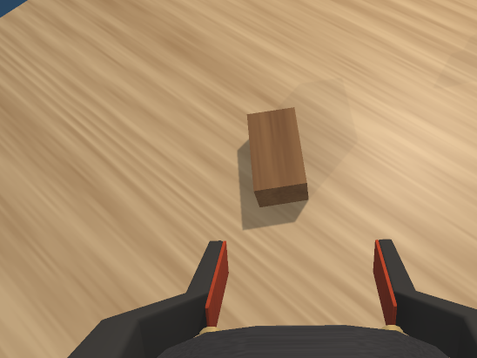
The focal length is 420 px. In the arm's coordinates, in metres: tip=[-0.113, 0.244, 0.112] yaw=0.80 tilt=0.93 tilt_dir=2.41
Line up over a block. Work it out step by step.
Block: pixel (277, 158)
Going straight down, the gripper lands at: (310, 302)
Error right in the image ≈ -0.015 m
Error up in the image ≈ 0.068 m
Image right, in the arm's axes = (cos(yaw), sin(yaw)) = (cos(0.80), sin(0.80)) = (0.697, 0.717)
Image up, in the arm's axes = (-sin(yaw), cos(yaw)) = (-0.717, 0.697)
Move = error right × image right + error up × image up = -0.015 × (0.697, 0.717) + 0.068 × (-0.717, 0.697) = (-0.059, 0.037) m
New position = tip + move = (-0.113, 0.244) + (-0.059, 0.037) = (-0.172, 0.281) m
Distance to move = √((-0.059)² + 0.037²) = 0.070 m
Lined up before the move (within 0.02 m)? 0.070 ≥ 0.02, so no
